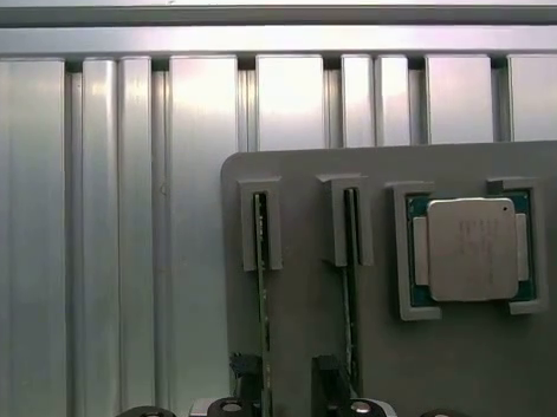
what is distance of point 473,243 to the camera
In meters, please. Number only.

0.197

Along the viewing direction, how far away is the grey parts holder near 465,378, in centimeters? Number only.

20.9

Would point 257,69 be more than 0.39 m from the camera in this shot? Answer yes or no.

no

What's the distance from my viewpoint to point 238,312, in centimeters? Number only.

20.6

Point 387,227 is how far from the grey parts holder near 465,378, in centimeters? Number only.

7.6

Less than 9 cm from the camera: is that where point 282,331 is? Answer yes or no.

no

